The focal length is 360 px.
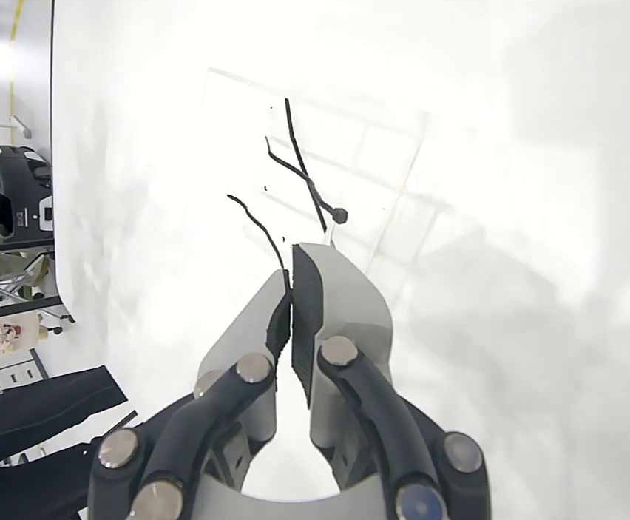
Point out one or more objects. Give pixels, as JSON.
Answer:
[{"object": "clear flat sheet", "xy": [358, 103]}, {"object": "thin black plastic zip tie", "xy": [256, 222]}]

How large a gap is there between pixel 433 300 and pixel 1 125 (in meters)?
2.929

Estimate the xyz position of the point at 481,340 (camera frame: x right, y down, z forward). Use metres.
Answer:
(0.066, 0.032, 0.143)

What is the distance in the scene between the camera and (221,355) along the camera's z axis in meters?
0.090

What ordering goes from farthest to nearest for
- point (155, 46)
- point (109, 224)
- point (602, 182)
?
point (109, 224)
point (155, 46)
point (602, 182)

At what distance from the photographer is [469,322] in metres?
0.145

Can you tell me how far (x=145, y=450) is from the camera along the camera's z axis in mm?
68

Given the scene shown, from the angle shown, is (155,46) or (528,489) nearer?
(528,489)

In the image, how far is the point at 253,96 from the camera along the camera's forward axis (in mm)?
196

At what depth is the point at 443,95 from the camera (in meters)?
0.133

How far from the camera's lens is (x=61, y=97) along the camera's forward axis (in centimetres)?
37.4

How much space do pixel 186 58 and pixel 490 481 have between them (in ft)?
0.944

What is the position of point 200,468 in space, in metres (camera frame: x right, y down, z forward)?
(-0.020, 0.037, 0.064)

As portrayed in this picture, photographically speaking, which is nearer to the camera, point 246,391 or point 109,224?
point 246,391

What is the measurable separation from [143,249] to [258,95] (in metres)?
0.187

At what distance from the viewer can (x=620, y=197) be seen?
106 mm

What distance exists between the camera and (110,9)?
281 millimetres

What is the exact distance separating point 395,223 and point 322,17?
103 millimetres
